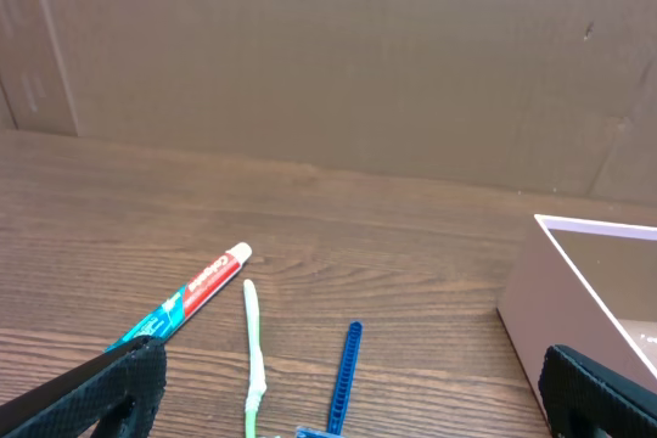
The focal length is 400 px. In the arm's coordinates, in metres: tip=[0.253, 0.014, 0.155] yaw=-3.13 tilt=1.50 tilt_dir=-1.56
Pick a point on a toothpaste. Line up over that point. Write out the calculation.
Toothpaste: pixel (170, 315)
Going straight down, the gripper lands: below the image
Offset right in the image ≈ -0.121 m
Offset up in the image ≈ 0.158 m
Image right, in the arm's axes = (cos(yaw), sin(yaw)) = (cos(-3.13), sin(-3.13)) = (-1.000, -0.012)
Image up, in the arm's axes = (-sin(yaw), cos(yaw)) = (0.012, -1.000)
Move = offset right × image right + offset up × image up = -0.121 × (-1.000, -0.012) + 0.158 × (0.012, -1.000) = (0.123, -0.157) m
Goal = tip + move = (0.253, 0.014) + (0.123, -0.157) = (0.376, -0.143) m
Distance to move = √(0.123² + (-0.157)²) = 0.199 m
Already lined up (within 0.02 m)? 0.199 ≥ 0.02, so no
